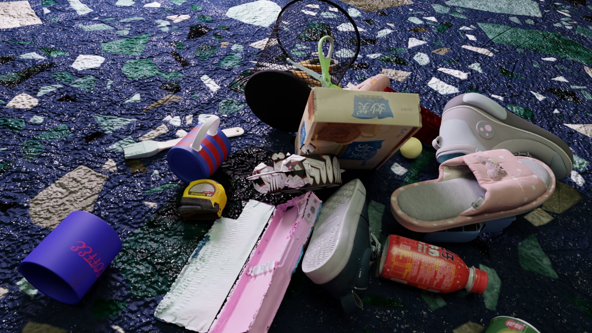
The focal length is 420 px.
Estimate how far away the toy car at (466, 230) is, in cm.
64.8
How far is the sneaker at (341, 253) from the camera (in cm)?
59.1
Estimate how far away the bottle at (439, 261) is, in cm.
58.1
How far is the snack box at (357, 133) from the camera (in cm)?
66.8
